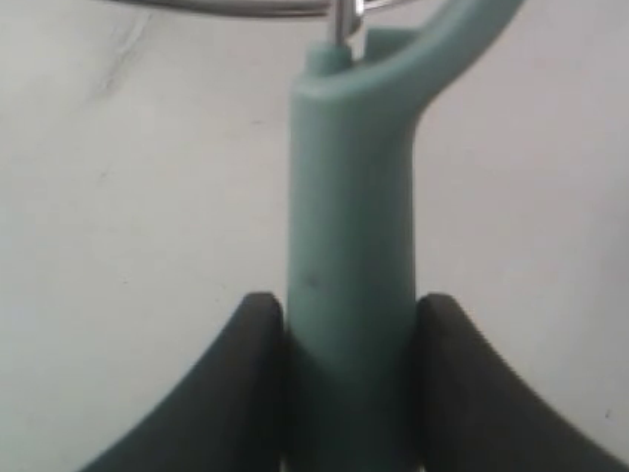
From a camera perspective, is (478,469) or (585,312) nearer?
(478,469)

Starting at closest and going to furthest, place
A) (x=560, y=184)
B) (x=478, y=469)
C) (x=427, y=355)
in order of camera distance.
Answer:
(x=478, y=469) < (x=427, y=355) < (x=560, y=184)

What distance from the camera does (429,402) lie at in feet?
0.333

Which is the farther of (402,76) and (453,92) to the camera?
(453,92)

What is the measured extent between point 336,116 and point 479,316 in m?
0.163

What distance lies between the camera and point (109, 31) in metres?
0.253

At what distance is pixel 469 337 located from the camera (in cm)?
10.1

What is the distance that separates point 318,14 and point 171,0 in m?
0.039

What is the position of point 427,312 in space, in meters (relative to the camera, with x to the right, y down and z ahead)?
(0.017, 0.011, 0.109)

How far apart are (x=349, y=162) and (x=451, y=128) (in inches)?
6.06

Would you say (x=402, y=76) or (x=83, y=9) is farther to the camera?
(x=83, y=9)

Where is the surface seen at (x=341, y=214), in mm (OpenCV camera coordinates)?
(4, -3, 106)

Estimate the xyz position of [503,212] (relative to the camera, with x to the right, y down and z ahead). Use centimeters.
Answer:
(6.5, -0.8, 24.9)

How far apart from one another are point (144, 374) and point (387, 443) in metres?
0.162

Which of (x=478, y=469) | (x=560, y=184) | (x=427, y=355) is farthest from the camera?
(x=560, y=184)

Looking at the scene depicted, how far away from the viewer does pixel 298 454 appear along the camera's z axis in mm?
113

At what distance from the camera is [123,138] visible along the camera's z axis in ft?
0.835

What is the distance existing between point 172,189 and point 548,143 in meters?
0.130

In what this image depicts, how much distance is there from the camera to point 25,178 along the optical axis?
10.11 inches

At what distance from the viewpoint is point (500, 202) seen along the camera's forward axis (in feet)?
0.816

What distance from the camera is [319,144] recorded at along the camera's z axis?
10.4 cm

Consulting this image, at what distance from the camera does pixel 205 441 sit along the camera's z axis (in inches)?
3.18

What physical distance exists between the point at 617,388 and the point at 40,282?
197 mm
